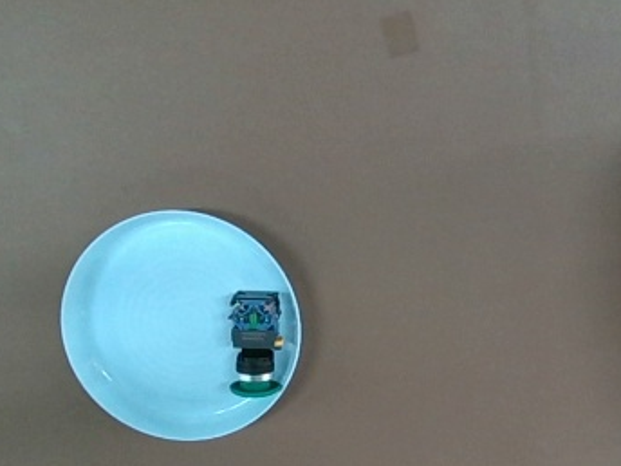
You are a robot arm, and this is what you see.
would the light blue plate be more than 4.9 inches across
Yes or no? Yes.
